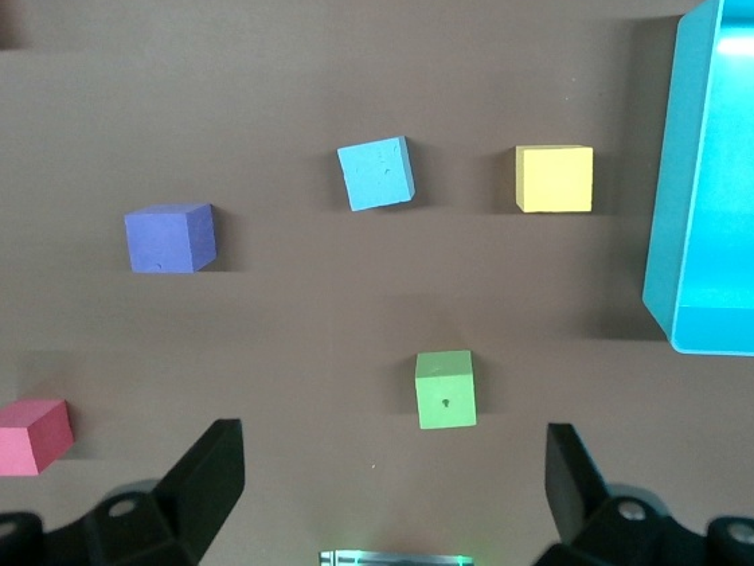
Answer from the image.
Query: Pushing the light-blue block @ (x=378, y=170) in a straight line until it touches the yellow cube @ (x=554, y=172): which way does the light-blue block @ (x=378, y=170) travel in the camera's view, left or right?
Result: right
Query: If this photo were rotated 180 degrees, would the yellow cube @ (x=554, y=172) end up left of centre?
Result: yes
